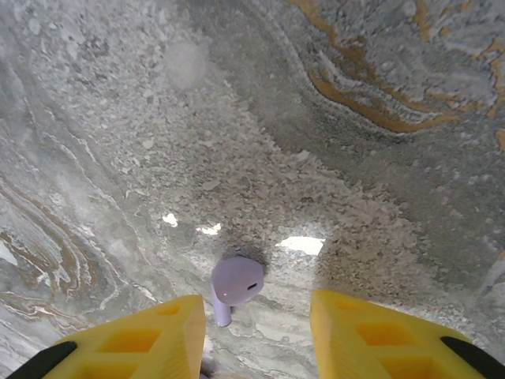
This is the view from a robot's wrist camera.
Q: how far ahead of the gripper tips is the lilac earbud at 237,276 along its axis
A: 0.6cm forward.
Q: How far left or right should I steer the arm to line up with the lilac earbud at 237,276?
A: My estimate is 0.6cm left.
